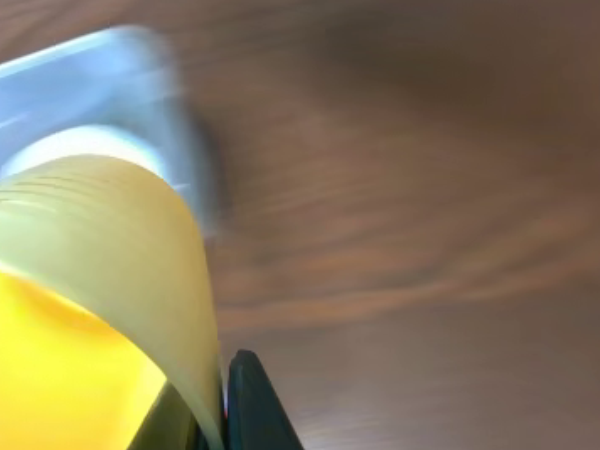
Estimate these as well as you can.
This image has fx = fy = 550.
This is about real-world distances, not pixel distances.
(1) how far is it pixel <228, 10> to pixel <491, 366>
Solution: 29.0 cm
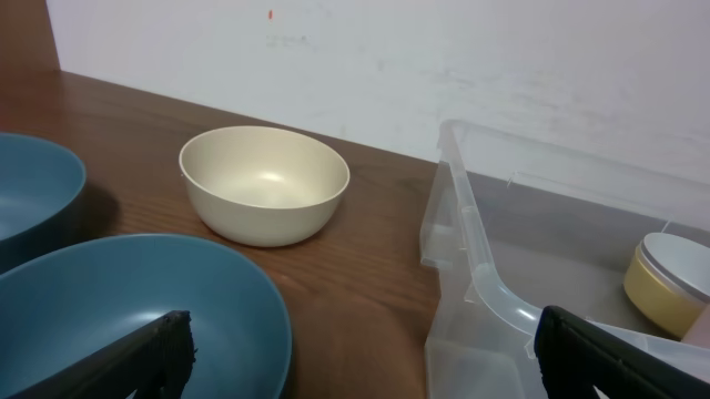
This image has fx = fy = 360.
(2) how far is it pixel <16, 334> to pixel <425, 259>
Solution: 32.6 cm
